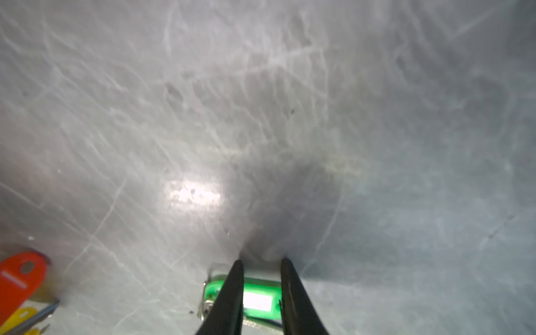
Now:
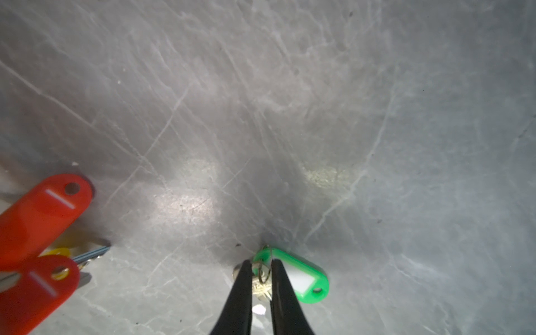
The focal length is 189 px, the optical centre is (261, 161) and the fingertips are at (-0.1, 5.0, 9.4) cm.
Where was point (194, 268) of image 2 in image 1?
[153, 327]
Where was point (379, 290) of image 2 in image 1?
out of view
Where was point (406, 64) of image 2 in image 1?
[358, 163]
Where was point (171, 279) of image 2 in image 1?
[134, 333]
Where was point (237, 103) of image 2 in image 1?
[177, 193]
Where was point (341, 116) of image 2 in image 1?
[287, 209]
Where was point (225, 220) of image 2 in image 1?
[177, 291]
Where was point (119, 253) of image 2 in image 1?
[83, 309]
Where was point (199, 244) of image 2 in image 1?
[155, 308]
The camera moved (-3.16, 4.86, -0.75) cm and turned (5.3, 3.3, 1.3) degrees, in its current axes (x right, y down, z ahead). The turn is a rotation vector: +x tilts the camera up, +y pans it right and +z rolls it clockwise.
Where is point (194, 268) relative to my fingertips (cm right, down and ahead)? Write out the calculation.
Same point in image 1: (153, 327)
Lens distortion: small
Without the rotation = (153, 327) rotated by (-5.3, -3.3, -1.3) degrees = (131, 371)
Disparity in y = 371 - 268 = 103 px
Pixels from centre = 371 - 161 = 210 px
Depth = (focal length × move down - pixels from centre × move ahead) / disparity = (189 × 4.86 - 210 × (-0.75)) / 103 = (918.54 - (-157.5)) / 103 = 1076.04 / 103 = 10.4 cm
Right of the camera ≈ -3.7 cm
Down from the camera ≈ 5.5 cm
Offset = (right, down, depth) - fingertips = (-3.7, 5.5, 10.4) - (-0.1, 5.0, 9.4) = (-3.6, 0.5, 1.0) cm
Between the fingers? maybe
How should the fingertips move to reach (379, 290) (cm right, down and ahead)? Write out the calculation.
Same point in image 1: out of view, so can't triangulate
Depth by eye ≈ 11.4 cm
Right of the camera ≈ 7.2 cm
Down from the camera ≈ 7.3 cm
Offset = (right, down, depth) - fingertips = (7.2, 7.3, 11.4) - (-0.1, 5.0, 9.4) = (7.3, 2.3, 2.0) cm
Between the fingers? no
